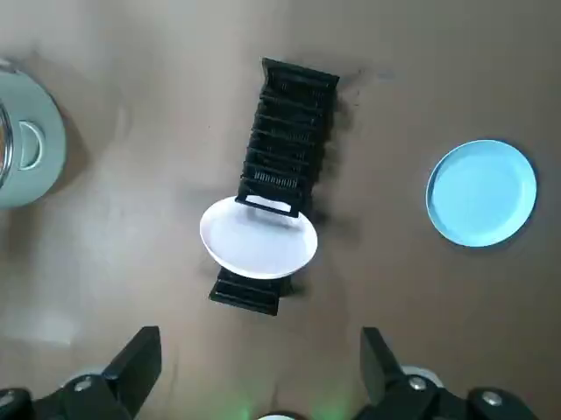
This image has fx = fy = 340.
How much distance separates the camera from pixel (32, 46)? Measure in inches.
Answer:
Roughly 23.2 in.
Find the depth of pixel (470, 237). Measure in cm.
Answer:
It's roughly 60.2 cm from the lens.
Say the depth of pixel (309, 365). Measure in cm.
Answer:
About 66.4 cm from the camera.
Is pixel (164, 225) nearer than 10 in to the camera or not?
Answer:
no
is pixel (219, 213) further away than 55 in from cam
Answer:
no
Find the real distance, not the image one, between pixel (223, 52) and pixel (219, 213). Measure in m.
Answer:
Approximately 0.276 m.
